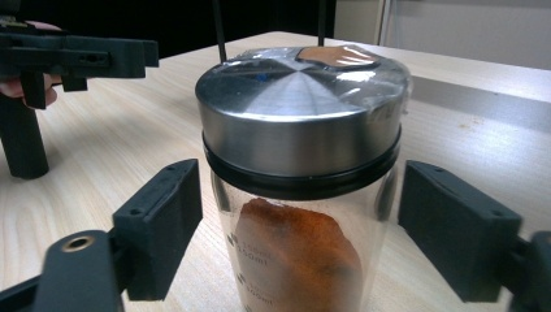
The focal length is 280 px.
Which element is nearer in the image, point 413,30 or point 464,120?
point 464,120

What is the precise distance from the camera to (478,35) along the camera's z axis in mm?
1229

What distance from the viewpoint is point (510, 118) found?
0.37 metres

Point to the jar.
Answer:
(299,130)

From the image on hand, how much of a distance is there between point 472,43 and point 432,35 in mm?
185

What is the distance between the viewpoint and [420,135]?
0.34 meters

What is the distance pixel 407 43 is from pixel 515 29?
1.477ft

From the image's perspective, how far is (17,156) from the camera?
0.946 ft

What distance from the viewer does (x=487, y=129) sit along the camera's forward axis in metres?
0.35

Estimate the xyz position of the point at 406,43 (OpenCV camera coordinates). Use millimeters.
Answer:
(691, -599, 1489)

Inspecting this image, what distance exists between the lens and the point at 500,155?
303 mm

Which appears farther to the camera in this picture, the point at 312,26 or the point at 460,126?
the point at 312,26

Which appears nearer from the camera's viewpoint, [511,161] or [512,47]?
[511,161]

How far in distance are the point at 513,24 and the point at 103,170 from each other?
1.51 m

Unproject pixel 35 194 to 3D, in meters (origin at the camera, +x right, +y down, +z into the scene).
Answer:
(-0.240, 0.038, 0.281)

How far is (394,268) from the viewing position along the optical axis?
0.628 ft

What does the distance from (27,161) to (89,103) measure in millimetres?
205

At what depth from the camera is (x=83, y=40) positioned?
0.751 feet
